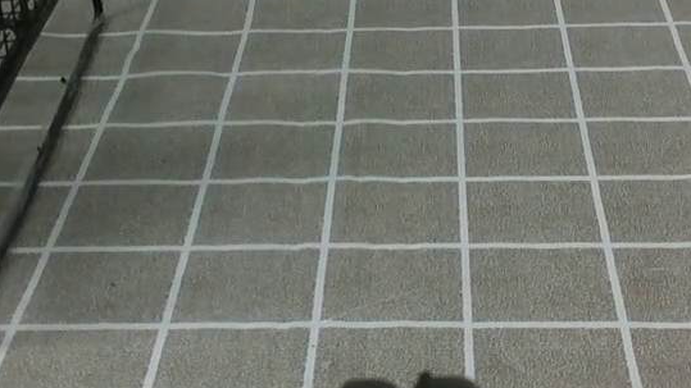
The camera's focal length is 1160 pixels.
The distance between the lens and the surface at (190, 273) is 0.396 m.
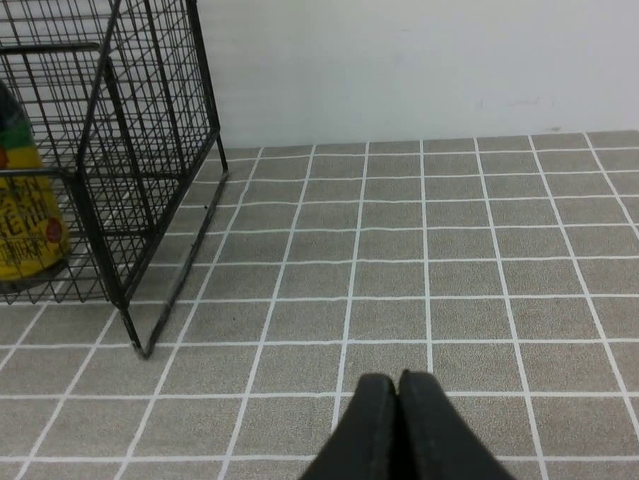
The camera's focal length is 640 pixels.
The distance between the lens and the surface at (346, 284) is 0.414 m.
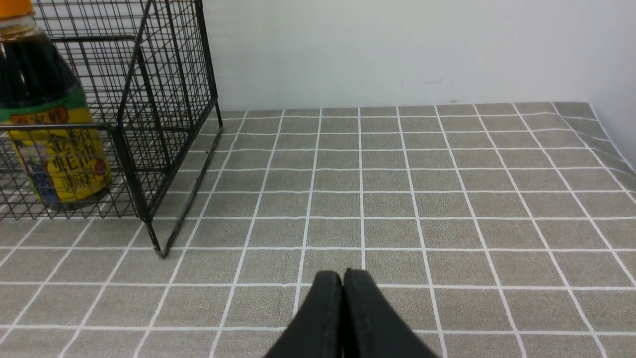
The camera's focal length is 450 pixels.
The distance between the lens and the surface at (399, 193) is 0.429 m.
